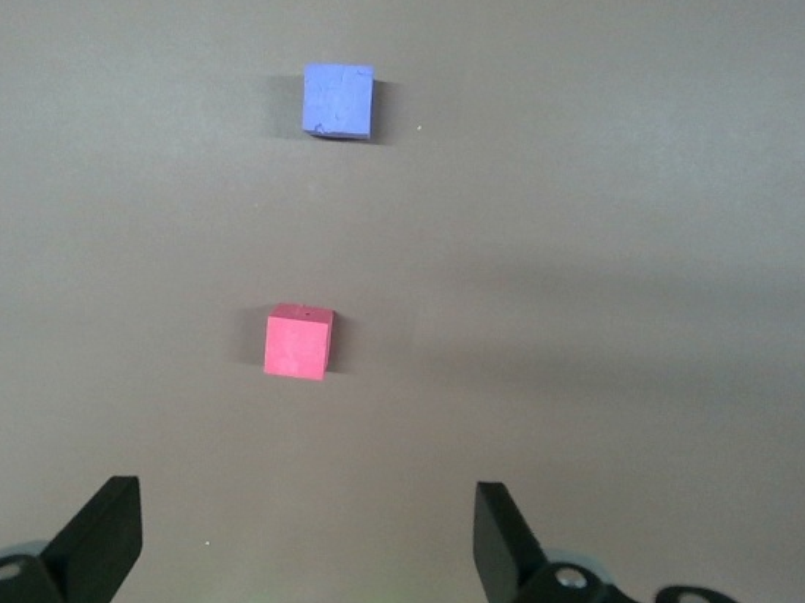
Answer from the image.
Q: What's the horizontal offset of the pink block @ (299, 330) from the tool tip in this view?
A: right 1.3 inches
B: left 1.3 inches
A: B
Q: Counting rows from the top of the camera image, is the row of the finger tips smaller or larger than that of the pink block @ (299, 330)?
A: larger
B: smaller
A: A
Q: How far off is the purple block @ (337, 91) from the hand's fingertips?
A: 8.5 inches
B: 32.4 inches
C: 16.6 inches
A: C
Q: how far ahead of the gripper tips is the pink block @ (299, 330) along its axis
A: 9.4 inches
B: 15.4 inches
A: B
